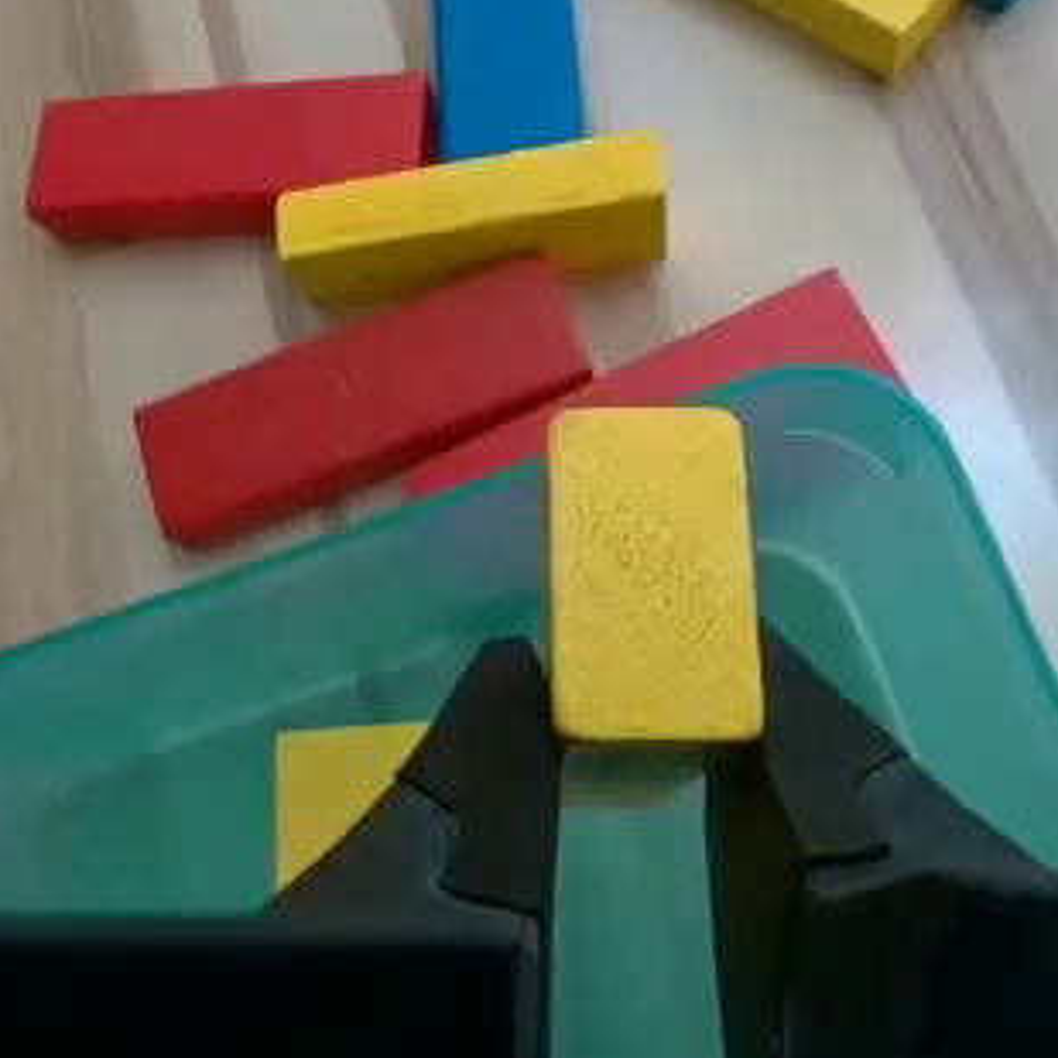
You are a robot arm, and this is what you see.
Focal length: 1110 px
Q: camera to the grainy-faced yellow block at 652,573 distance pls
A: About 3.4in
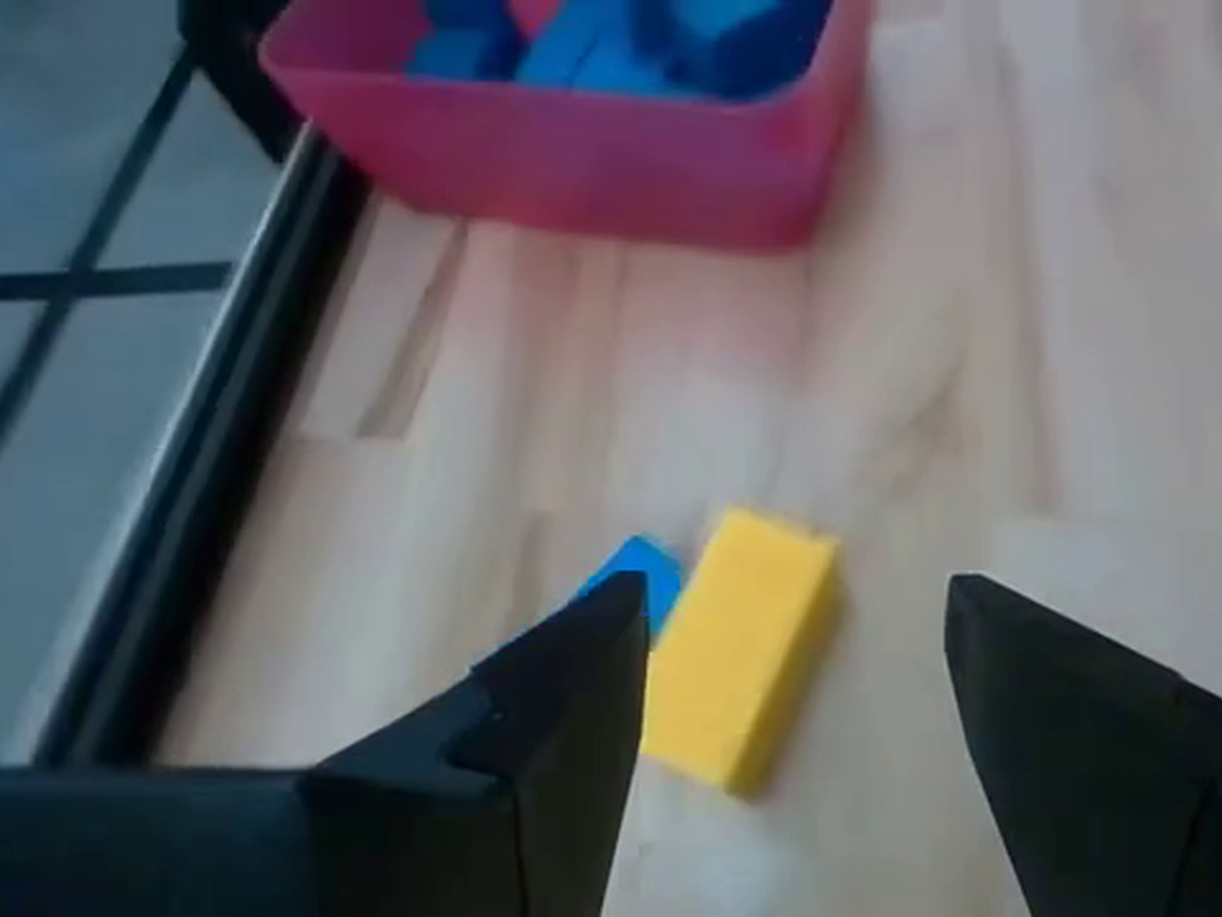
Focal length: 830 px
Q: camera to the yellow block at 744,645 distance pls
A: About 7.5in
